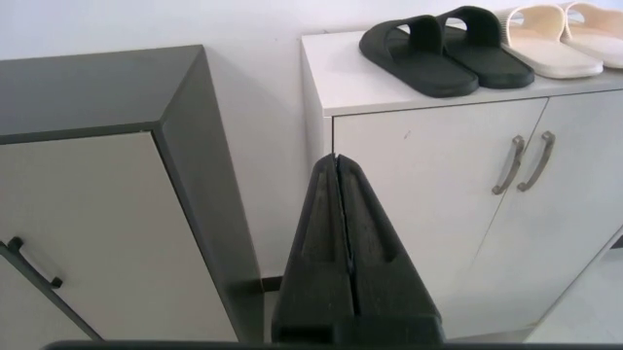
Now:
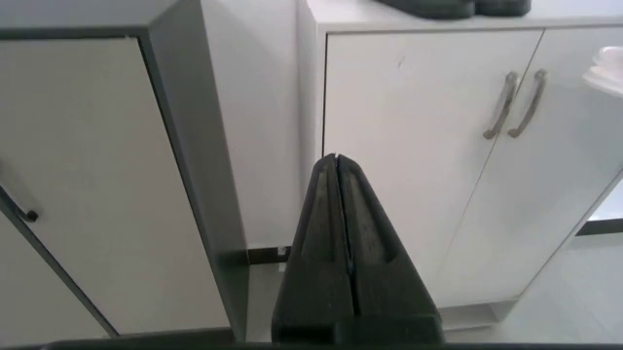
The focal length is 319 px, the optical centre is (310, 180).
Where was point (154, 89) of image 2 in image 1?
[167, 170]
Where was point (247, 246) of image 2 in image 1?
[261, 275]
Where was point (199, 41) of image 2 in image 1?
[207, 101]
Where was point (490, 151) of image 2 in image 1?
[499, 204]
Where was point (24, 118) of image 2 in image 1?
[46, 201]
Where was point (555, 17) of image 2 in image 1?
[559, 84]
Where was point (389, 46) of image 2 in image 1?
[395, 123]
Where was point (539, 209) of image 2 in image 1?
[553, 249]
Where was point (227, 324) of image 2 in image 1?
out of view
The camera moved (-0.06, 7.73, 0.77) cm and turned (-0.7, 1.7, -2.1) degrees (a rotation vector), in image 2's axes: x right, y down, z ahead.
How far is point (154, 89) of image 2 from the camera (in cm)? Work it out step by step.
Match in image 1: (167, 170)
Lens distortion: small
Without the rotation = (167, 170) rotated by (0.7, -1.7, 2.1) degrees = (156, 160)
Disparity in y = 160 − 89 = 71 px
Pixels from centre = 160 − 180 = -20 px
Depth = (focal length × move down − pixels from centre × move ahead) ÷ disparity = (319 × 7.73 − (-20) × 0.77) ÷ 71 = (2465.87 − (-15.4)) ÷ 71 = 2481.27 ÷ 71 = 34.9 cm
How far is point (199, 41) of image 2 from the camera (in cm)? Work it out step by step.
Match in image 1: (207, 101)
Lens distortion: small
Without the rotation = (207, 101) rotated by (0.7, -1.7, 2.1) degrees = (199, 92)
Disparity in y = 92 − 41 = 51 px
Pixels from centre = 92 − 180 = -88 px
Depth = (focal length × move down − pixels from centre × move ahead) ÷ disparity = (319 × 7.73 − (-88) × 0.77) ÷ 51 = (2465.87 − (-67.76)) ÷ 51 = 2533.63 ÷ 51 = 49.7 cm
